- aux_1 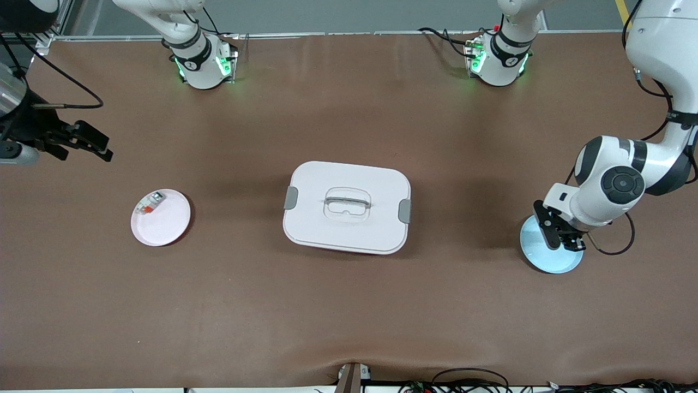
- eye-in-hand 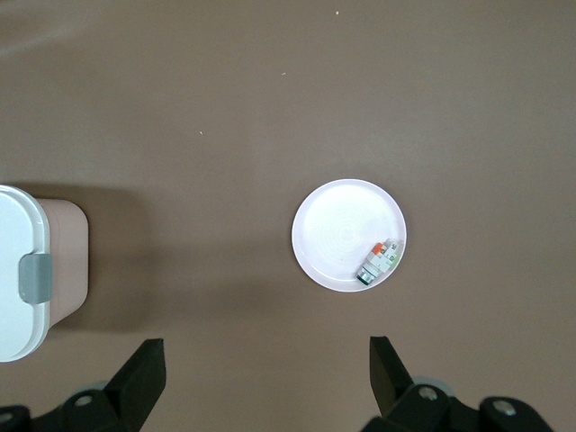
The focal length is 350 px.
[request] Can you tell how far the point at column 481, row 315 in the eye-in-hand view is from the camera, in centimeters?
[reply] 57.9 centimetres.
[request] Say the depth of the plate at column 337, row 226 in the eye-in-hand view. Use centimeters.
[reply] 57.9 centimetres.
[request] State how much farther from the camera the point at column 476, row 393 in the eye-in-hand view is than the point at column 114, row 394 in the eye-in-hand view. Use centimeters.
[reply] 47.6 centimetres.
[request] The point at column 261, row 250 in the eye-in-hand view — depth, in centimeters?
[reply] 59.0 centimetres.
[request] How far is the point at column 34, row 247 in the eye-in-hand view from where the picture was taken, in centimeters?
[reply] 45.3 centimetres.
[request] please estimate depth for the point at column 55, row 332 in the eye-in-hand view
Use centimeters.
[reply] 61.8 centimetres.
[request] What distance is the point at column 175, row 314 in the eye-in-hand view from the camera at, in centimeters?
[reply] 60.5 centimetres.
